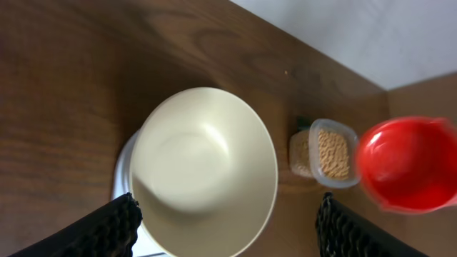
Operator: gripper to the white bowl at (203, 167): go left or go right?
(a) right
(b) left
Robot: b
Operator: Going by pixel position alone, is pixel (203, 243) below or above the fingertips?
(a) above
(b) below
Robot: b
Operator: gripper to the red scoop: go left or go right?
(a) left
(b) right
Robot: b
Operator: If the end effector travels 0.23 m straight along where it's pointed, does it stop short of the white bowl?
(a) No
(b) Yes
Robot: a
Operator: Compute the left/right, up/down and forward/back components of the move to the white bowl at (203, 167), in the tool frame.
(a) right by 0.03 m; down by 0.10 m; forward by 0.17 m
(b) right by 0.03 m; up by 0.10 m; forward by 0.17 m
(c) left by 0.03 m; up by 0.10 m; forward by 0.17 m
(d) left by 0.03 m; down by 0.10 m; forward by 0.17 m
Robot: d
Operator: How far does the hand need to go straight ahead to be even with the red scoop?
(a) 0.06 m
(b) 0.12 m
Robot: a
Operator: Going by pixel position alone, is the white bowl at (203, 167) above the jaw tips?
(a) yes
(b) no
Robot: a
